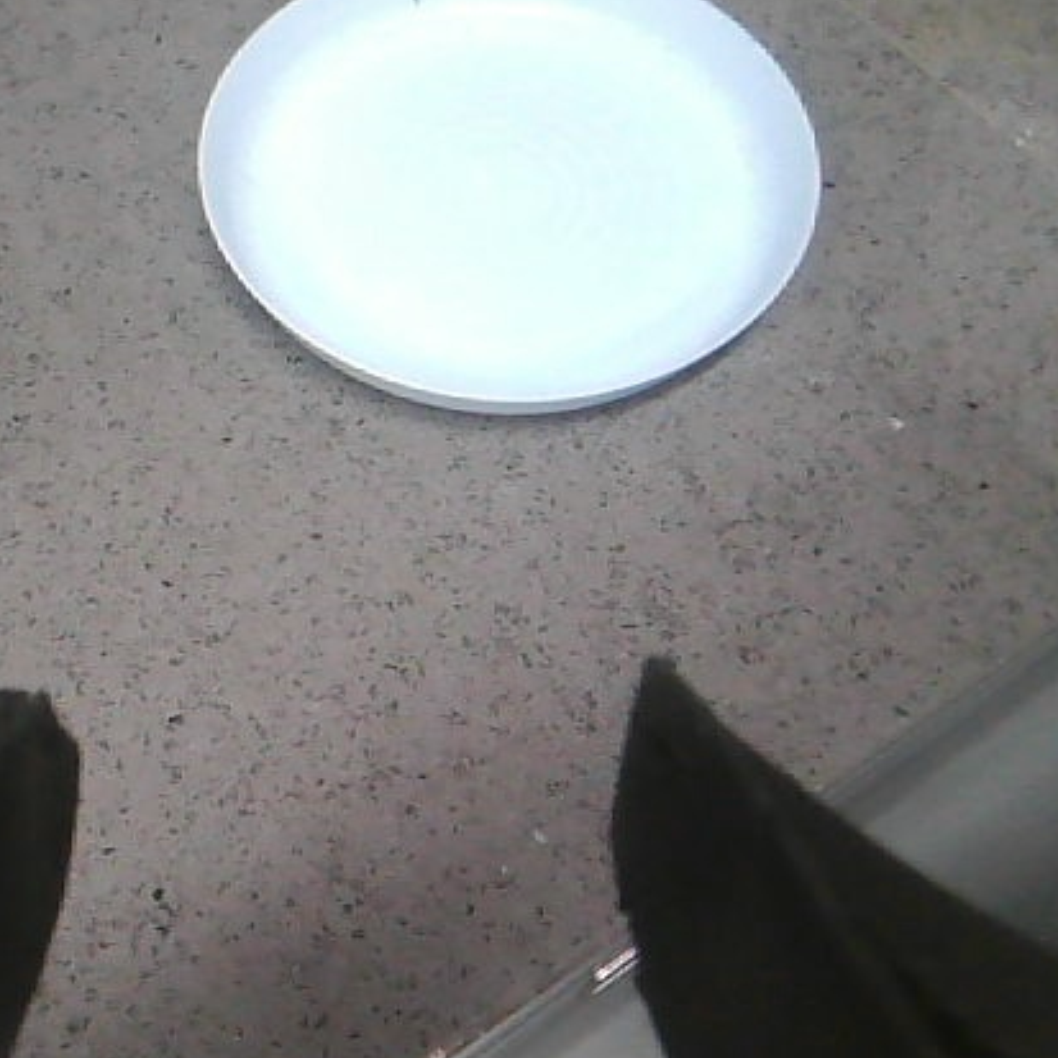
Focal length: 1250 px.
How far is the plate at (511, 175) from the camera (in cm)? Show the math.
Real size ≈ 18.1 cm
Edges: (201, 178), (818, 178)
Size in the image = 818 − 201 = 617 px
Distance from the camera = focal length × real size / size in the image = 1250 × 18.1 / 617 = 36.7 cm
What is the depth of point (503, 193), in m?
0.387
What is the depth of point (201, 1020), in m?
0.275
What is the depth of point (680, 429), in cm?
34.8
